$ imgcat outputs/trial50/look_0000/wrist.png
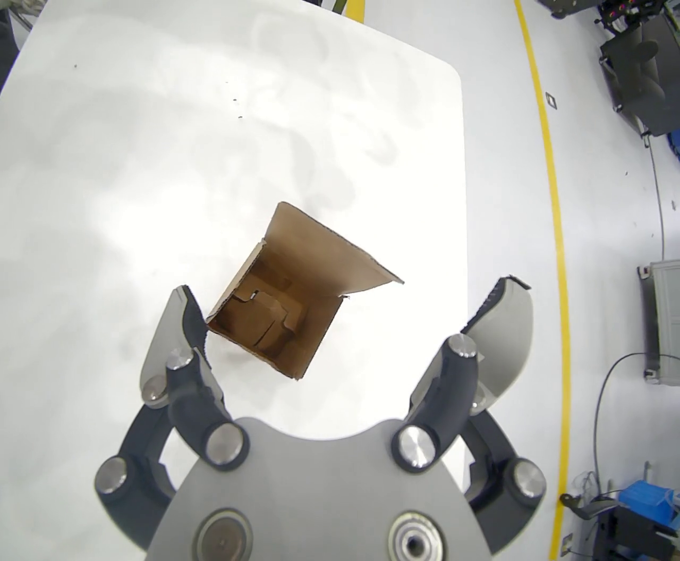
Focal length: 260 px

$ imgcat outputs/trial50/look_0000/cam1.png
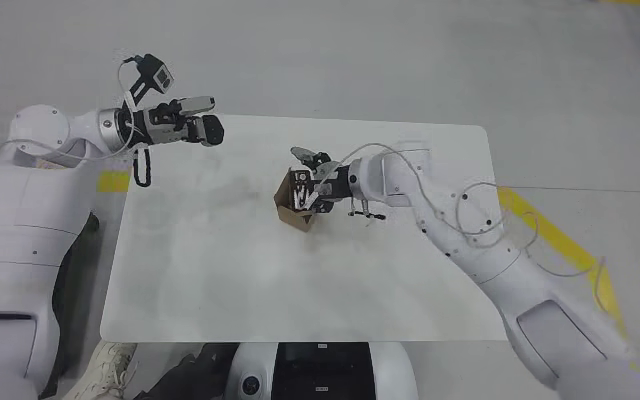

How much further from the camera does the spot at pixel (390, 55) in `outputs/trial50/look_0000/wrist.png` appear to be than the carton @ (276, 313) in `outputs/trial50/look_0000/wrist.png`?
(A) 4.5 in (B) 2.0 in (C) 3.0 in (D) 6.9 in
A
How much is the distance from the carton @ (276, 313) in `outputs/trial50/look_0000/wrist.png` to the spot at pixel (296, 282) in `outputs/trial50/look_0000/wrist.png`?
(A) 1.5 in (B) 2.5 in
A
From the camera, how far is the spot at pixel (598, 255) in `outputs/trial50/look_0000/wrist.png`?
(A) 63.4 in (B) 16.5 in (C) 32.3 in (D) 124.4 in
A
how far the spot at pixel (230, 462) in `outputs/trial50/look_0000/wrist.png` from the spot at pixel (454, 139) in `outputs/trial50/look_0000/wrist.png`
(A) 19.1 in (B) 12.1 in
A
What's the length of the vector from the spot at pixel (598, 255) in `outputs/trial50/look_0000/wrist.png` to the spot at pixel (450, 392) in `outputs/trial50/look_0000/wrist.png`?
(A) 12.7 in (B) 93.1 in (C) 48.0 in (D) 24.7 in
B
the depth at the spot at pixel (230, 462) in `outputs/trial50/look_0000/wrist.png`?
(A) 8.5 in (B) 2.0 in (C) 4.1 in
B
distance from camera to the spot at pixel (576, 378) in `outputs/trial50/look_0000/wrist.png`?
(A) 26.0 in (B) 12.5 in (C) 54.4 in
C
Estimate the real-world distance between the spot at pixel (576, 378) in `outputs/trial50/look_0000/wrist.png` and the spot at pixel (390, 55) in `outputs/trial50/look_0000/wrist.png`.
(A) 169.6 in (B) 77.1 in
B
